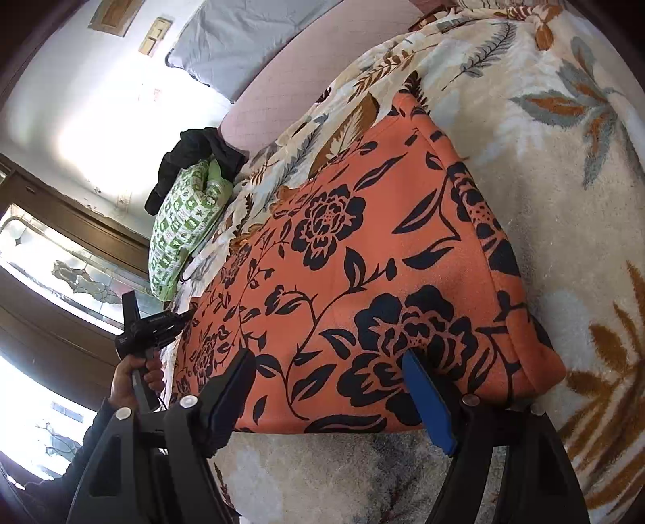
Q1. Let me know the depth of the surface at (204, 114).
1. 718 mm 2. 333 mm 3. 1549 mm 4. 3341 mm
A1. 1

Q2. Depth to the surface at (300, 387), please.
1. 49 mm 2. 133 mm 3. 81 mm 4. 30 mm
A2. 2

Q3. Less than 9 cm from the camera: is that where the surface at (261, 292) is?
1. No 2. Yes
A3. 1

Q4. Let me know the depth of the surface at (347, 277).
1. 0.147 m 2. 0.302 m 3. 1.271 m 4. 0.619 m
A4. 1

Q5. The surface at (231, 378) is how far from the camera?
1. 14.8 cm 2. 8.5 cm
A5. 2

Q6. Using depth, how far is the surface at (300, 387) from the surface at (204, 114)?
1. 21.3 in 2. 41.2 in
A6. 2

